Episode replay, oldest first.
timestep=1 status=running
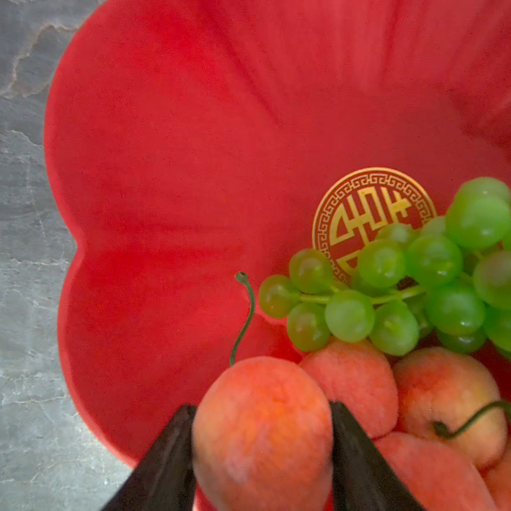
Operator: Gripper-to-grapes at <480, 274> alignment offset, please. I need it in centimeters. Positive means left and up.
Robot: [-7.7, 3.8]
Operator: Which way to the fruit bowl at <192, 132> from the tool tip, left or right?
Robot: left
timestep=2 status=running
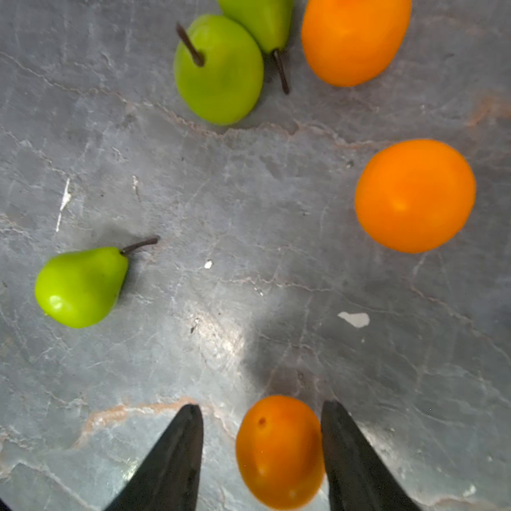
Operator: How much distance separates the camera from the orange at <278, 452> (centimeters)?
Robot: 8.9
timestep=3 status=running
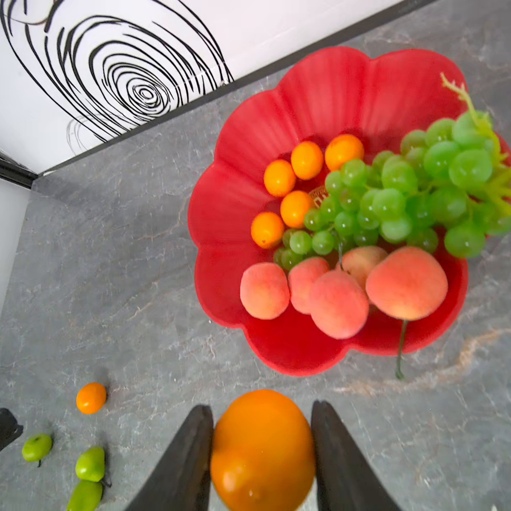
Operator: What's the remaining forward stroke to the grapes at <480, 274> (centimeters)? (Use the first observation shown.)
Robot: 2.2
